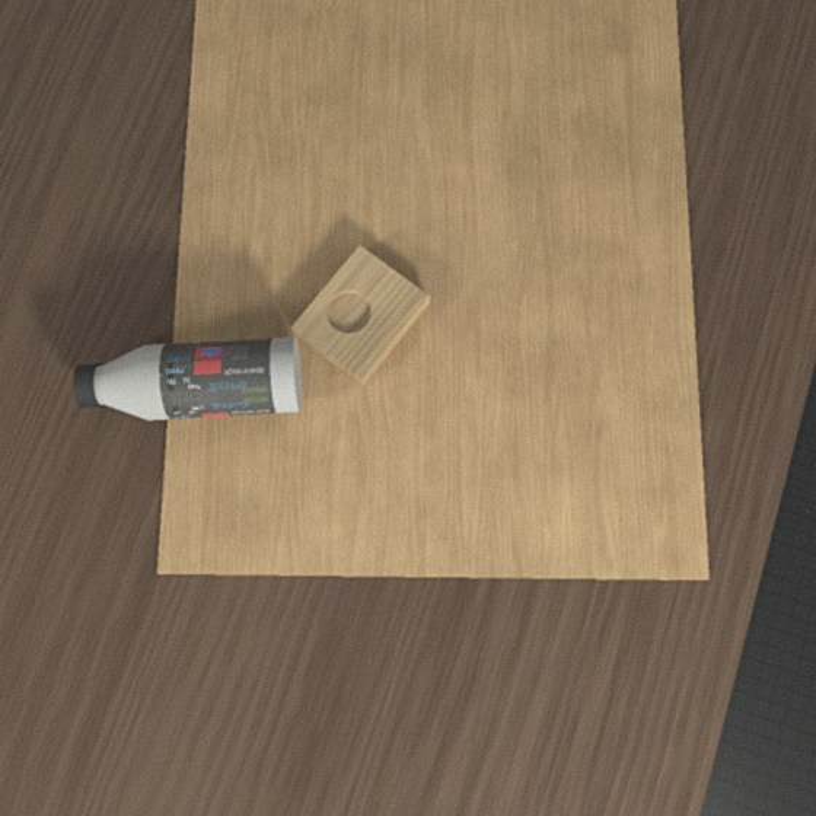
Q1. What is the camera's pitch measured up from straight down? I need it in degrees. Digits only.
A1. 12

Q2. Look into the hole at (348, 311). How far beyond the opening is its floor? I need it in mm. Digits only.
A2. 5

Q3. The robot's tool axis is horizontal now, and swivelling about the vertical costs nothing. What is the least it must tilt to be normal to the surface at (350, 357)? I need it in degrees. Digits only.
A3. 89

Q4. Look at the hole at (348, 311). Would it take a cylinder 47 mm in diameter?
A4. no

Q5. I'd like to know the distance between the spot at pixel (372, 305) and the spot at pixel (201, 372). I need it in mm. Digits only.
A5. 128

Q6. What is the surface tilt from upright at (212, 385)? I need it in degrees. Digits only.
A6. 66

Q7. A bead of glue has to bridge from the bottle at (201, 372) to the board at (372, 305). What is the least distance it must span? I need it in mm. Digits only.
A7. 7

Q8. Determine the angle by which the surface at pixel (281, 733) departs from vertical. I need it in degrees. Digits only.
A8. 90

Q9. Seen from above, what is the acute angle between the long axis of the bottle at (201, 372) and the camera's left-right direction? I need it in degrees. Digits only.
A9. 3

